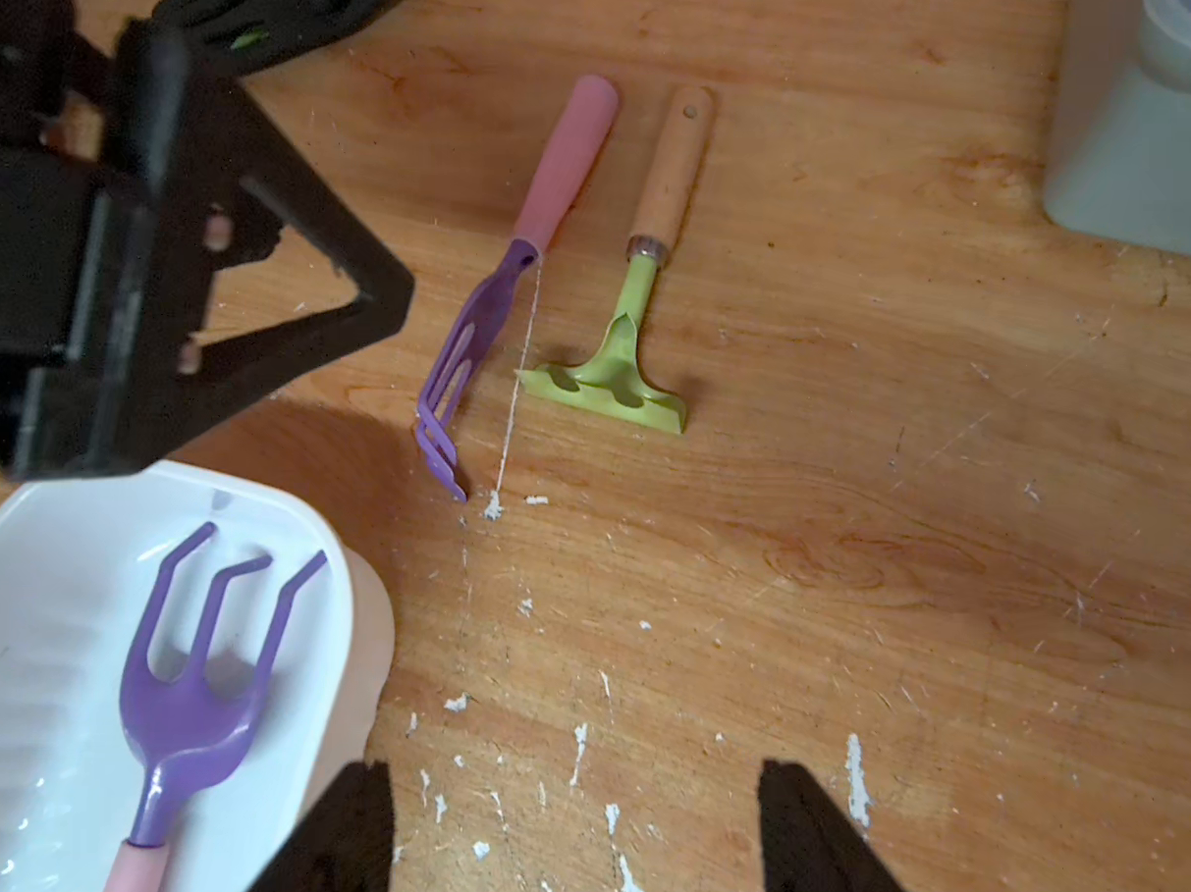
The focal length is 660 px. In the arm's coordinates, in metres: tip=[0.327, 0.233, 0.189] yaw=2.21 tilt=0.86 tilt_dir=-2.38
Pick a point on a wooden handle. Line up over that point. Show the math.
Wooden handle: pixel (689, 114)
Going straight down, the gripper lands at: (658, 751)
Offset right in the picture ~ 0.027 m
Offset up in the picture ~ 0.271 m
Picture right, in the arm's axes = (cos(yaw), sin(yaw)) = (cos(2.21), sin(2.21)) = (-0.597, 0.803)
Picture up, in the arm's axes = (-sin(yaw), cos(yaw)) = (-0.803, -0.597)
Move = offset right * picture right + offset up * picture up = 0.027 * (-0.597, 0.803) + 0.271 * (-0.803, -0.597) = (-0.234, -0.140) m
Target = tip + move = (0.327, 0.233) + (-0.234, -0.140) = (0.093, 0.093) m
Length of the move = sqrt((-0.234)**2 + (-0.140)**2) = 0.273 m
Lined up already (within 0.02 m)? 0.273 >= 0.02, so no
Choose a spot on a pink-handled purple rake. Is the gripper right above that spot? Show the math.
Pink-handled purple rake: pixel (591, 110)
Going straight down, the gripper lands at: (658, 751)
Offset right in the picture ~ -0.023 m
Offset up in the picture ~ 0.280 m
Picture right, in the arm's axes = (cos(yaw), sin(yaw)) = (cos(2.21), sin(2.21)) = (-0.597, 0.803)
Picture up, in the arm's axes = (-sin(yaw), cos(yaw)) = (-0.803, -0.597)
Move = offset right * picture right + offset up * picture up = -0.023 * (-0.597, 0.803) + 0.280 * (-0.803, -0.597) = (-0.211, -0.186) m
Target = tip + move = (0.327, 0.233) + (-0.211, -0.186) = (0.116, 0.047) m
Length of the move = sqrt((-0.211)**2 + (-0.186)**2) = 0.281 m
Lined up (within 0.02 m)? 0.281 >= 0.02, so no
